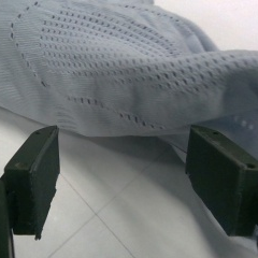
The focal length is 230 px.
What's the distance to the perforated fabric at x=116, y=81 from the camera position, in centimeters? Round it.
~14 centimeters

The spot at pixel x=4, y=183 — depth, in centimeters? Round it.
~7 centimeters

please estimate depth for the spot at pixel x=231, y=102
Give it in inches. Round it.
~5 inches

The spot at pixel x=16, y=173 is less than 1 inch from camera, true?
no

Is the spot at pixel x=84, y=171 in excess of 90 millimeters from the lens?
yes

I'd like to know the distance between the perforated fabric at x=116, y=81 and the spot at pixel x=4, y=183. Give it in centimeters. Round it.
~9 centimeters

